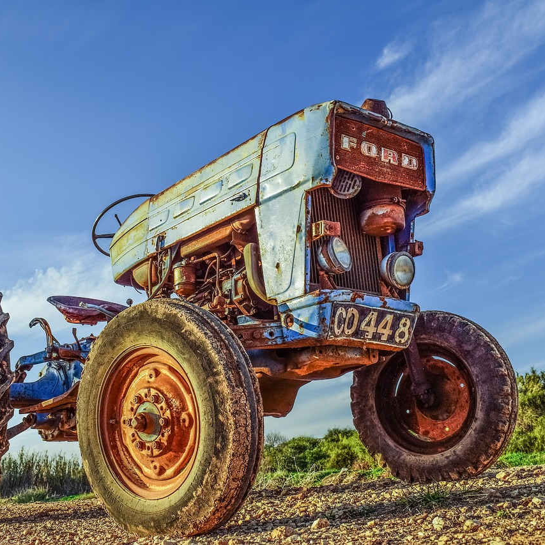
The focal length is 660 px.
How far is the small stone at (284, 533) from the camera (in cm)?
354.3
